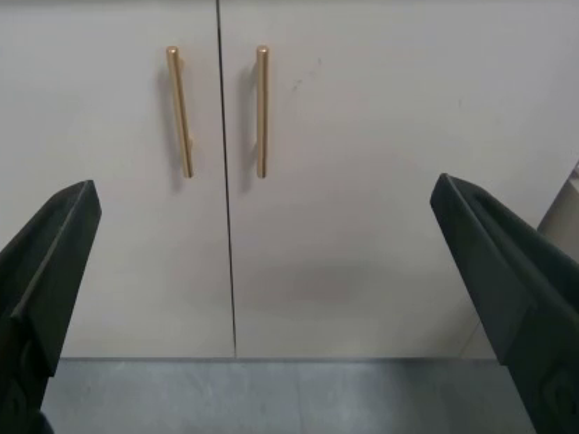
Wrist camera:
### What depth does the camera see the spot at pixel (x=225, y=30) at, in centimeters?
about 39.3 cm

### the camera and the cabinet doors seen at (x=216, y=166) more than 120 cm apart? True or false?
false

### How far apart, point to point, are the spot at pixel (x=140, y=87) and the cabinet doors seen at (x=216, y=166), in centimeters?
about 11.9 cm

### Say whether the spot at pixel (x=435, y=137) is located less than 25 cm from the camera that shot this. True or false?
false

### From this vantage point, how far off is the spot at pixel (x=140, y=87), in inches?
about 16.8 in

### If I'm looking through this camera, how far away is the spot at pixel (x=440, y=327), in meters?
about 0.735 m

